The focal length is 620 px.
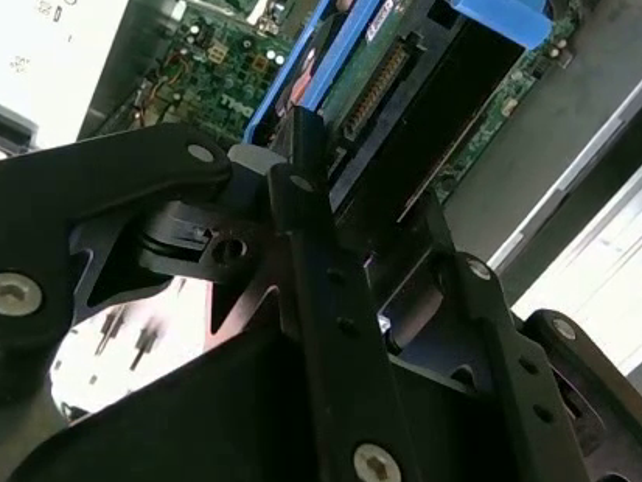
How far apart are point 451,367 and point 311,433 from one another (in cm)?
4.7

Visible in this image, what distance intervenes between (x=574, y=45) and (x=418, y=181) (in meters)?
0.338

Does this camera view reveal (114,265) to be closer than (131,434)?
No

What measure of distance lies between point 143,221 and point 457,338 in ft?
0.188

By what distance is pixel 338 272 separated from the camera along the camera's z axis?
0.093m

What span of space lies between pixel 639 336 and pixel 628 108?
0.364 m

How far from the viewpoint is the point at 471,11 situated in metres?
0.118

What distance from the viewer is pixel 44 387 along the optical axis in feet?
0.233

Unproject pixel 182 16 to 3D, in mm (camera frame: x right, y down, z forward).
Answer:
(-97, -158, 424)

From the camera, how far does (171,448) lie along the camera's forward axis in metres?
0.064

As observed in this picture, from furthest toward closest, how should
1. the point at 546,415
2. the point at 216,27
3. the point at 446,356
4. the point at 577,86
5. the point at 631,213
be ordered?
the point at 631,213
the point at 216,27
the point at 577,86
the point at 446,356
the point at 546,415

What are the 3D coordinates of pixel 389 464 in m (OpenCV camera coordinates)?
(0.007, 0.024, 0.068)

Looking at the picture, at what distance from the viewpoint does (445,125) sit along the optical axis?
131mm

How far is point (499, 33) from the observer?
0.399ft

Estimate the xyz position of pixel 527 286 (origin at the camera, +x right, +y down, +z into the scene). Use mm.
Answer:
(115, 25, 346)

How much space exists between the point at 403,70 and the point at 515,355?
0.065 meters

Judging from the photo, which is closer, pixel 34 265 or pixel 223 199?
pixel 34 265

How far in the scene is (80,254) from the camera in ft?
0.284

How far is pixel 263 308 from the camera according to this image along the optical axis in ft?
0.316

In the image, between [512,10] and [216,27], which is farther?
[216,27]

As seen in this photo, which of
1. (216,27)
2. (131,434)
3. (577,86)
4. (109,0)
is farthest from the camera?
(216,27)

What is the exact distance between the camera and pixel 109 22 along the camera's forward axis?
0.959ft

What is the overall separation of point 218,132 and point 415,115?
361 millimetres
